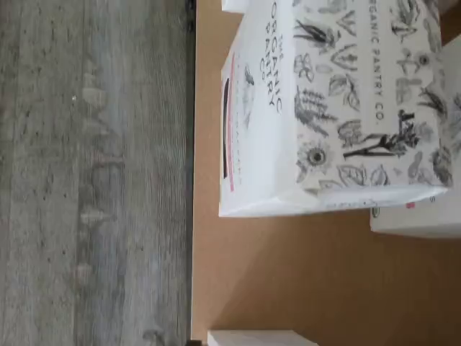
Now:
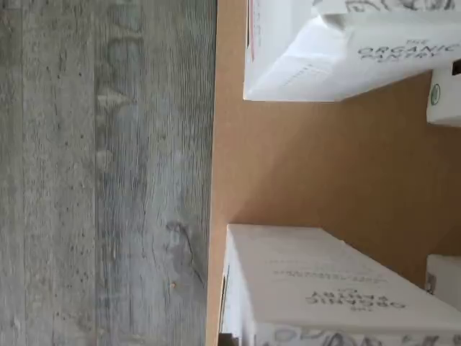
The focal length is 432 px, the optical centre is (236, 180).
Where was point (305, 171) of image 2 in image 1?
[275, 278]
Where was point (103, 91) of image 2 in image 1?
[86, 209]
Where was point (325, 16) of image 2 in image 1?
[305, 189]
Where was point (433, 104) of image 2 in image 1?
[374, 216]
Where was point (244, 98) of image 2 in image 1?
[219, 215]
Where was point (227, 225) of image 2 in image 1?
[208, 332]
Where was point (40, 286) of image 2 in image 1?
out of view
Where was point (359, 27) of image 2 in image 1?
[328, 195]
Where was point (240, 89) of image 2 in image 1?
[216, 208]
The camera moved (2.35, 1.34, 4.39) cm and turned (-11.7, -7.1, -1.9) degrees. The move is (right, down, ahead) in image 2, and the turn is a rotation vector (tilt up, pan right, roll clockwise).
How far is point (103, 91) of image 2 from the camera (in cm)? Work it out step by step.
In image 1: (86, 209)
Lens distortion: small
Without the rotation = (86, 209) rotated by (11.7, 7.1, 1.9) degrees = (144, 117)
Parallax in x = 144 − 103 = 41 px
Pixels from centre = 144 − 236 = -92 px
Depth = (focal length × move right − pixels from centre × move ahead) / parallax = (432 × 2.35 − (-92) × 4.39) / 41 = (1015.2 − (-403.88)) / 41 = 1419.08 / 41 = 34.6 cm
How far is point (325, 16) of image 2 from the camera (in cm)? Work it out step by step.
In image 1: (305, 189)
Lens distortion: small
Without the rotation = (305, 189) rotated by (11.7, 7.1, 1.9) degrees = (364, 102)
Parallax in y = 102 − 16 = 86 px
Pixels from centre = 102 − 180 = -78 px
Depth = (focal length × move down − pixels from centre × move ahead) / parallax = (432 × 1.34 − (-78) × 4.39) / 86 = (578.88 − (-342.42)) / 86 = 921.3 / 86 = 10.7 cm
